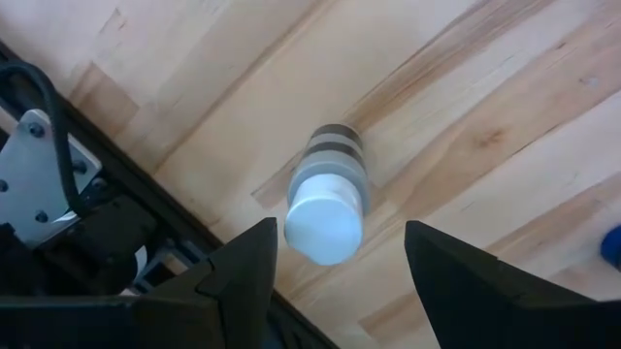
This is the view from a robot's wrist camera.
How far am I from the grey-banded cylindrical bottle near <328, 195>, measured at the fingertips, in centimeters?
Approximately 1.6 centimeters.
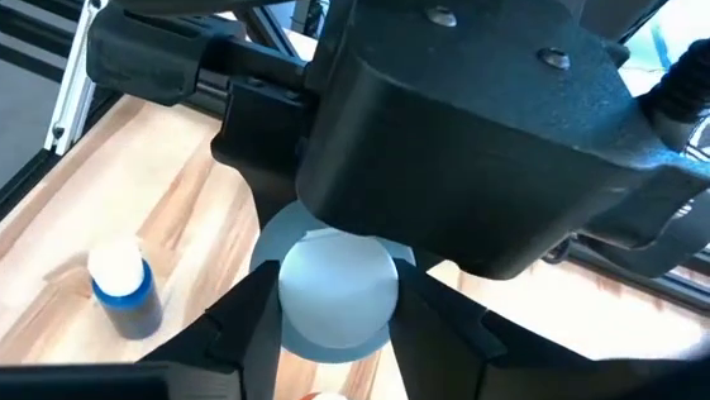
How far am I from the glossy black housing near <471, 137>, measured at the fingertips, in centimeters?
Approximately 6.2 centimeters.
